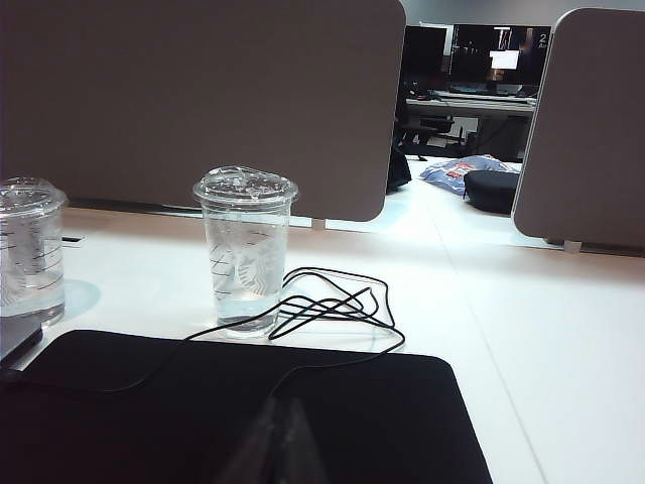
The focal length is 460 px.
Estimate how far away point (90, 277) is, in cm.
53.8
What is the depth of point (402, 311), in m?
0.514
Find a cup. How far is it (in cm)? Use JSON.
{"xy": [245, 202], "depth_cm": 39.1}
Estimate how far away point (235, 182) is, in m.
0.422
